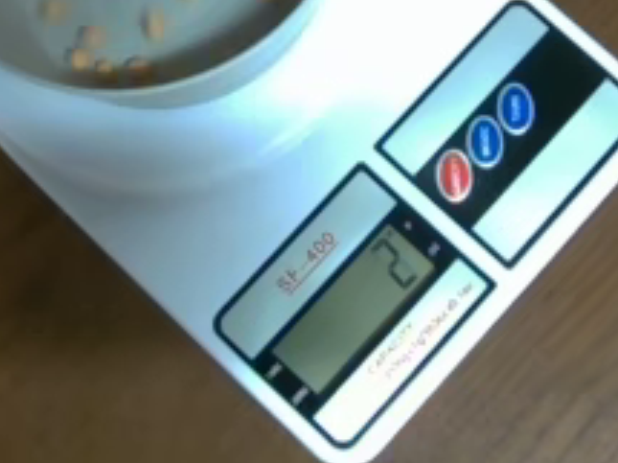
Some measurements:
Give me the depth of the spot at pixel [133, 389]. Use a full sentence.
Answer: The depth of the spot at pixel [133, 389] is 301 mm.
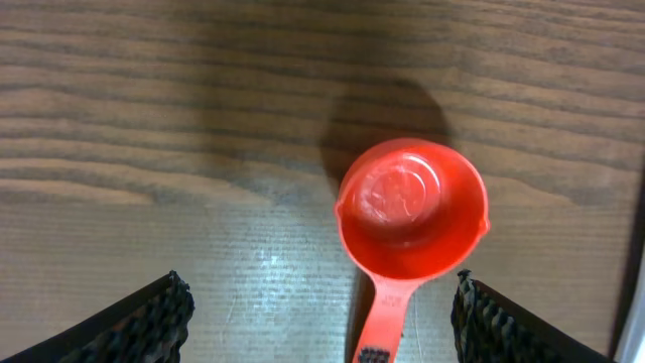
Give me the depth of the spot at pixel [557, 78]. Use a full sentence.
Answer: The depth of the spot at pixel [557, 78] is 164 mm.
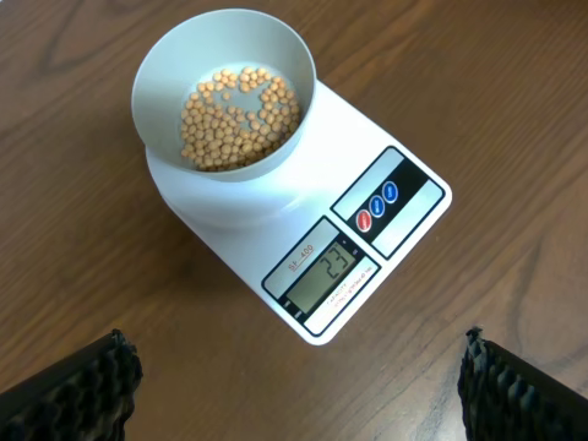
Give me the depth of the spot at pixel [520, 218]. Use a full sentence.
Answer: The depth of the spot at pixel [520, 218] is 291 mm.
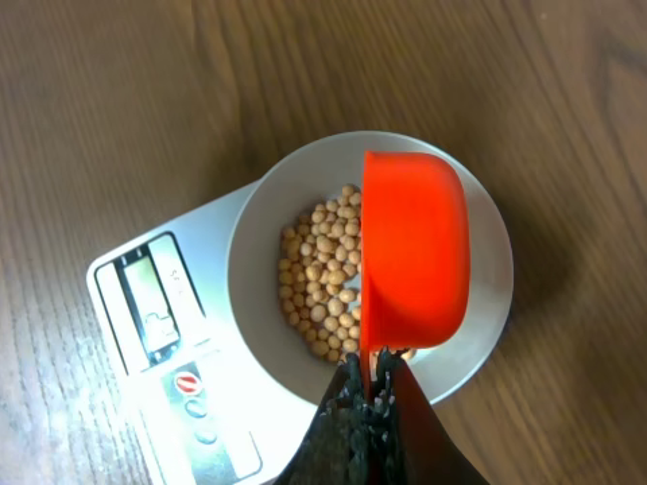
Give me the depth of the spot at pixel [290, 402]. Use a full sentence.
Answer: The depth of the spot at pixel [290, 402] is 234 mm.
